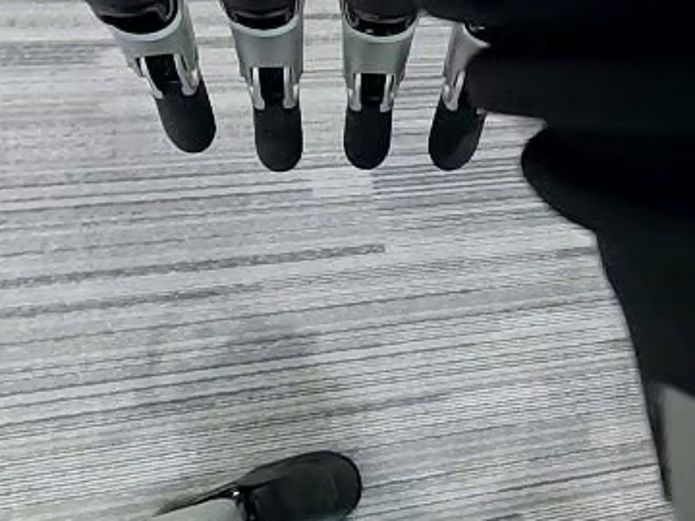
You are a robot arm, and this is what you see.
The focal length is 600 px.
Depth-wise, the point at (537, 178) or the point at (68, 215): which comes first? the point at (537, 178)
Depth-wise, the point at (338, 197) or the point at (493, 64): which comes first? the point at (493, 64)
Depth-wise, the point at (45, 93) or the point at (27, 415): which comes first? the point at (27, 415)
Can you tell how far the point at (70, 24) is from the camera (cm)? 69 cm
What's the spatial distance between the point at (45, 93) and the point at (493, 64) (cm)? 70 cm
